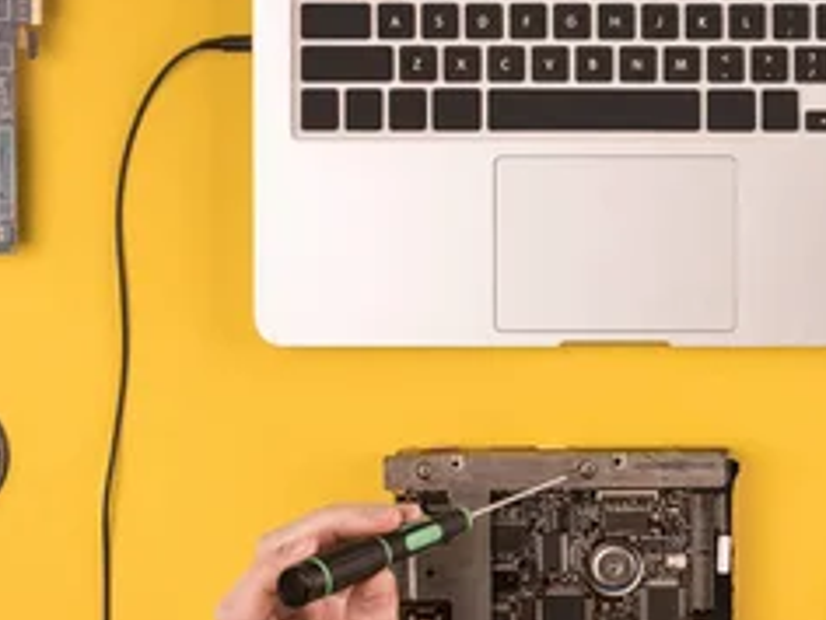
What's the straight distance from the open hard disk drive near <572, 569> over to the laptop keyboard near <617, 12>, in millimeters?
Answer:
It comes to 242 mm.
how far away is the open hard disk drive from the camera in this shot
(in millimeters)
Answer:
About 768 mm.
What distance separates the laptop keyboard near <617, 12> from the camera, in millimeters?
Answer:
752 mm.
